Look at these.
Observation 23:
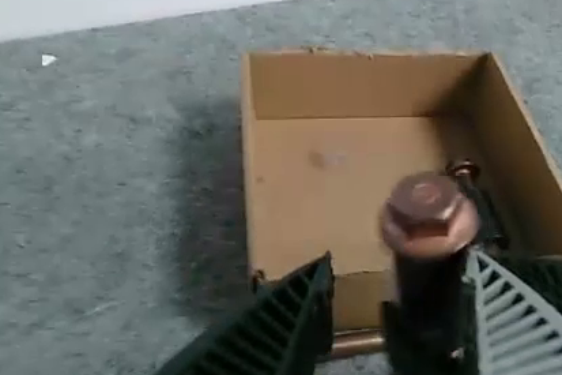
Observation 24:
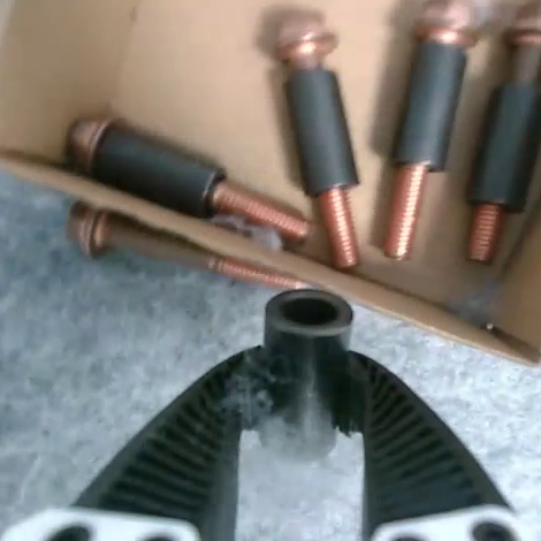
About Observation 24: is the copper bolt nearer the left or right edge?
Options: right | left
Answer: left
